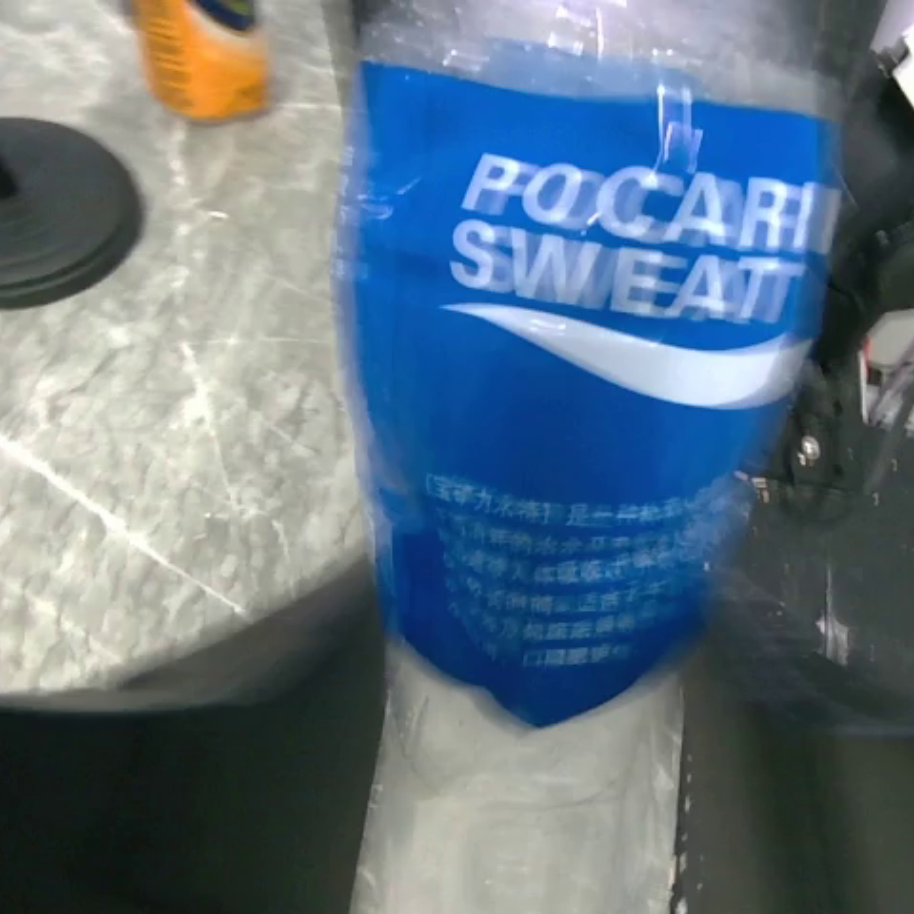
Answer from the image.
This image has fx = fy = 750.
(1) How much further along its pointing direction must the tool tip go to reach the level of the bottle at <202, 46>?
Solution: Close to 32.2 centimetres.
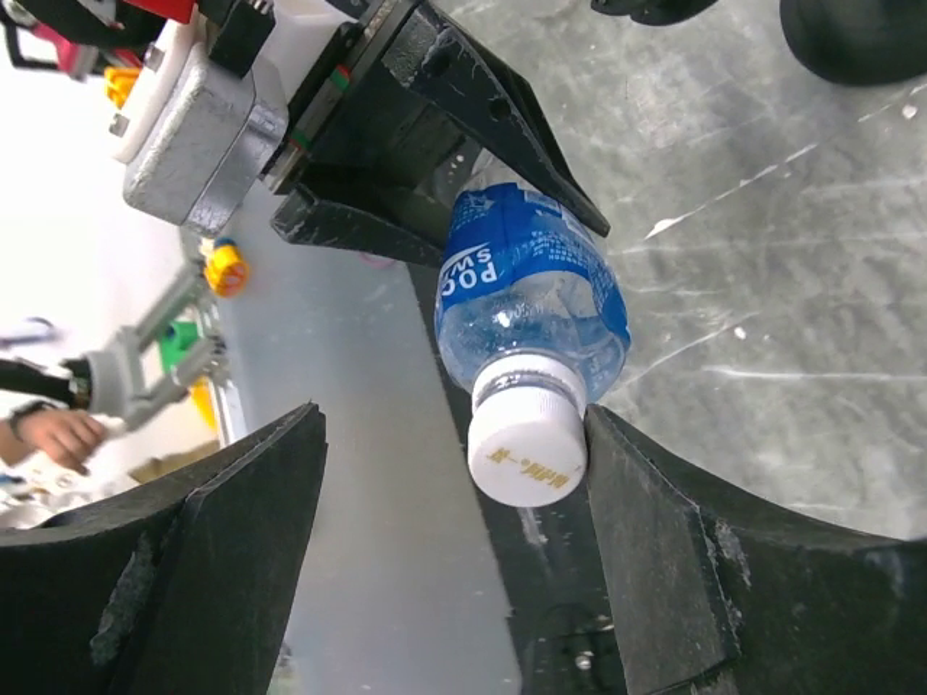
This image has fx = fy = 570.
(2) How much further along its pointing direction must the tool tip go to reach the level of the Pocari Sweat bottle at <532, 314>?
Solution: Close to 3.1 centimetres.
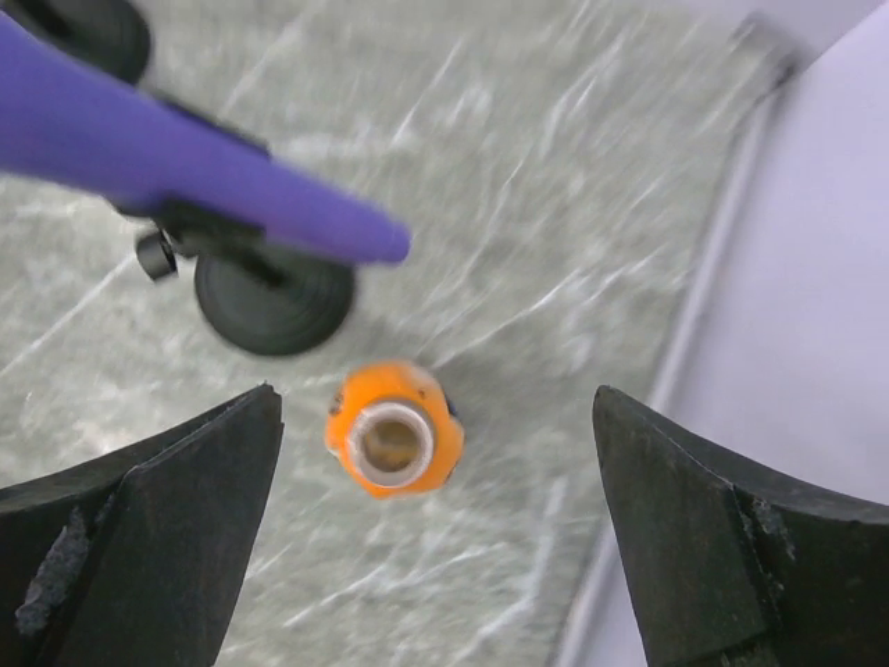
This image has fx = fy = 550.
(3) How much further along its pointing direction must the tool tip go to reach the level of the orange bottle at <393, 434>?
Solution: Close to 1.8 centimetres.
